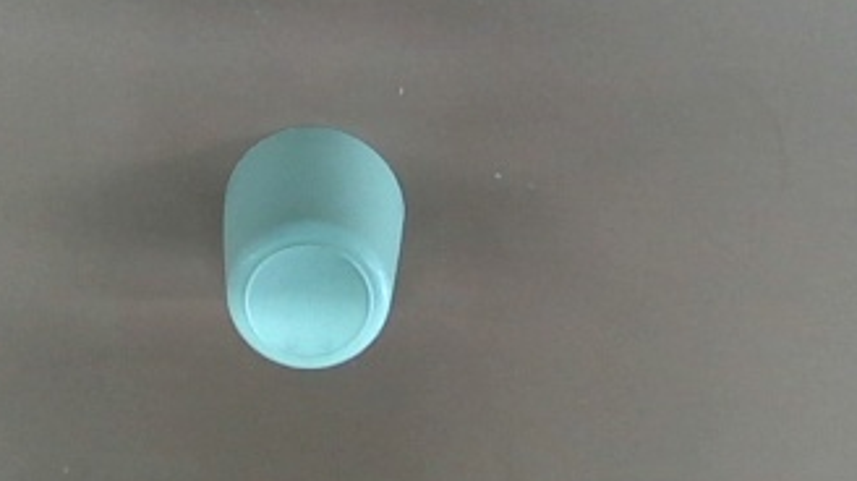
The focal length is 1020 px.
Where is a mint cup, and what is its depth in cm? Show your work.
Location: (317, 205)
Opposite edges: (226, 248), (398, 248)
Size in the image = 398 − 226 = 172 px
Physical size ≈ 6.3 cm
Distance from the camera = focal length × physical size / size in the image = 1020 × 6.3 / 172 = 37.4 cm
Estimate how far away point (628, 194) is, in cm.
42.2
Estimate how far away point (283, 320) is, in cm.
34.4
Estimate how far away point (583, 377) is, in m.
0.449
